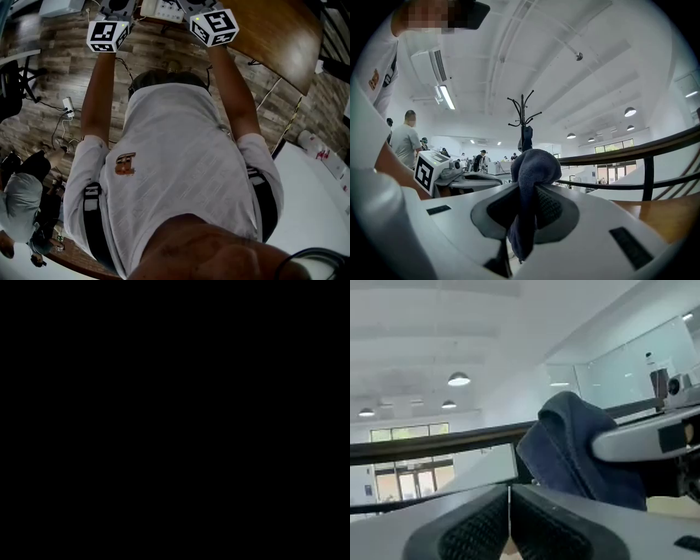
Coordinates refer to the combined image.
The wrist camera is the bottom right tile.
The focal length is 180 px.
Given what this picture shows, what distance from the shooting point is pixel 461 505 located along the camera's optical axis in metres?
0.081

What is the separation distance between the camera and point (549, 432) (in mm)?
149

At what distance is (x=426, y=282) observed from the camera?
122.80 inches

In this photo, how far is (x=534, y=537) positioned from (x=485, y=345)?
270.25 inches

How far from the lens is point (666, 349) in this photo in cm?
416.4

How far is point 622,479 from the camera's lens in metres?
0.143

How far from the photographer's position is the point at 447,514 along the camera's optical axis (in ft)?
0.236

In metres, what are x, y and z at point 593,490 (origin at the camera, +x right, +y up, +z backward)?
(0.051, -0.053, -0.132)

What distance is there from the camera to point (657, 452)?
120mm

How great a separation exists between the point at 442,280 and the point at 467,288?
2.137ft

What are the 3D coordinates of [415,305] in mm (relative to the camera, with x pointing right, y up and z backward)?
(-2711, 2827, -3603)

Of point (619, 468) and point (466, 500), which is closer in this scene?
point (466, 500)

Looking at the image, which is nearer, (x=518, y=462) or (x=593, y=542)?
(x=593, y=542)

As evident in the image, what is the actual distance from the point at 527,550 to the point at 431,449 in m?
0.625

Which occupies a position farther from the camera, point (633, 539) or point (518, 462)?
point (518, 462)

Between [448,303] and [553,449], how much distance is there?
5.236m

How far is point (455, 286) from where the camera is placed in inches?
138.62
